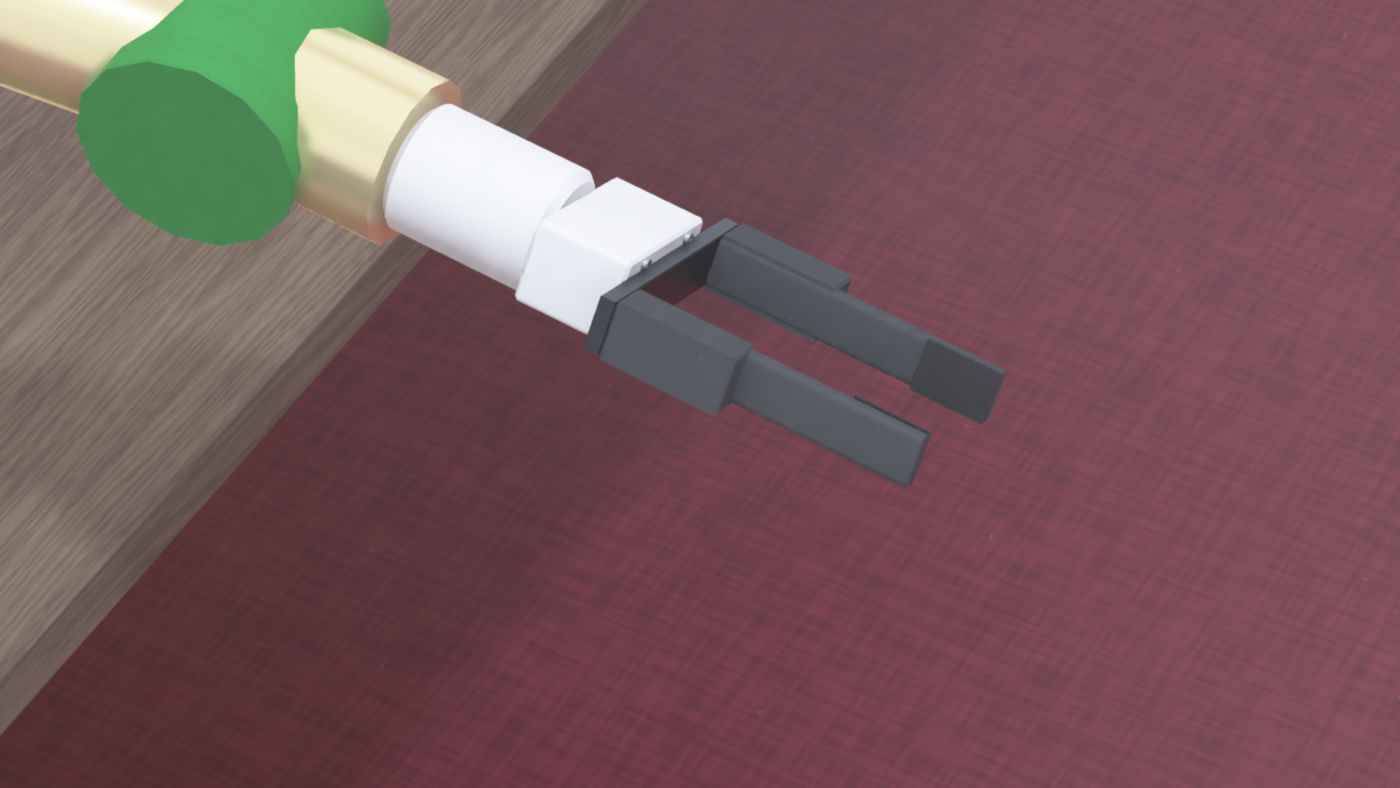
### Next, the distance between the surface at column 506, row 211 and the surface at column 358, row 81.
Around 0.07 m.

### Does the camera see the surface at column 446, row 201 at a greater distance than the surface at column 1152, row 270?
No.

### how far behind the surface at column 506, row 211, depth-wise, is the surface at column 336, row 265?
Around 0.39 m.

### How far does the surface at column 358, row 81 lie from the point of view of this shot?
Around 1.45 m.

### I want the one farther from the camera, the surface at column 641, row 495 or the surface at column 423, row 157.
The surface at column 641, row 495.

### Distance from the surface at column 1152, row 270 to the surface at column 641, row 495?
Around 0.37 m.

